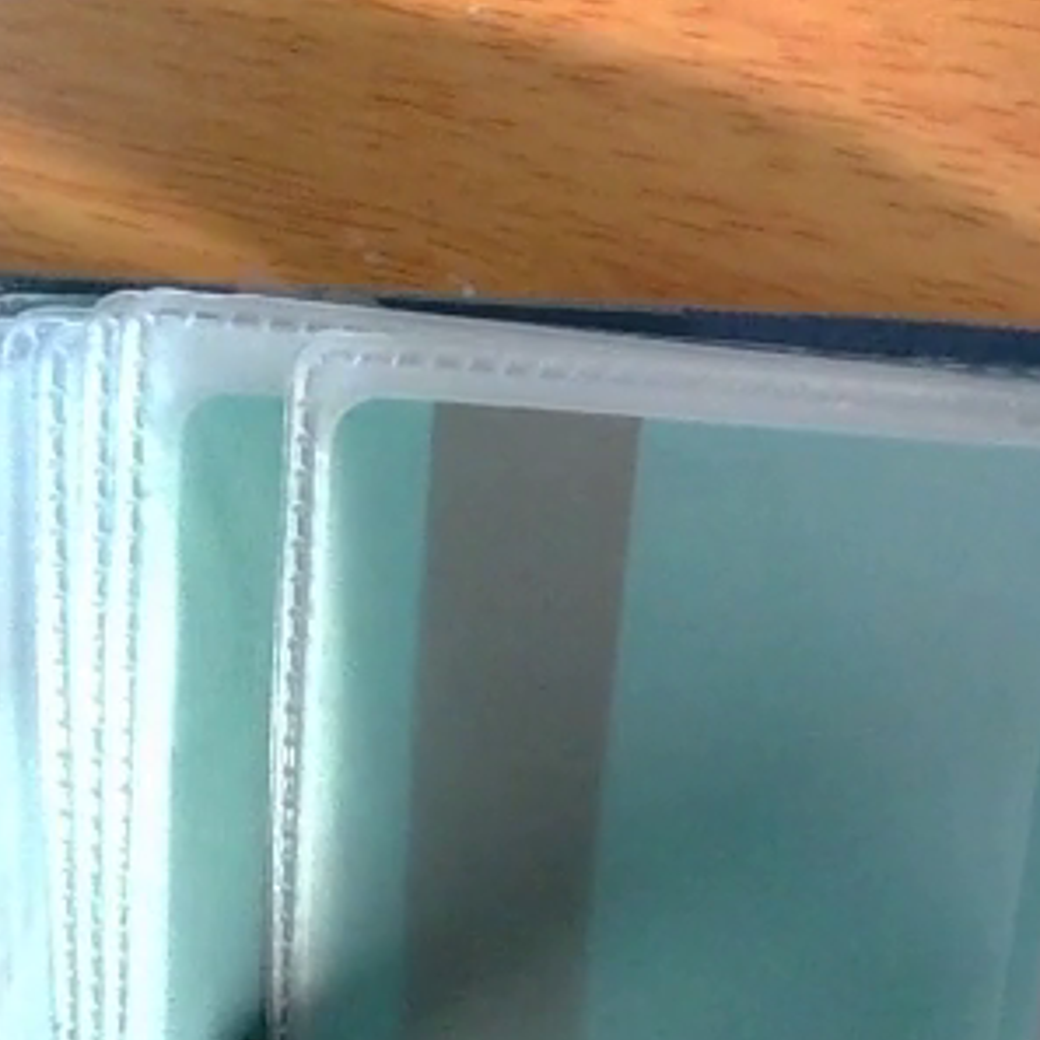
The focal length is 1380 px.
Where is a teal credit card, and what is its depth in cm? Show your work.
Position in the image: (695, 719)
Edges: (284, 939), (1032, 983)
Span in the image = sqrt((1032 - 284)^2 + (983 - 939)^2) = 749 px
Real span ≈ 5.3 cm
Depth = focal length * real span / span in the image = 1380 * 5.3 / 749 = 9.8 cm
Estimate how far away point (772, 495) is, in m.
0.086
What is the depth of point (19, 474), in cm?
8.1
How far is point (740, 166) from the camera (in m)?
0.105
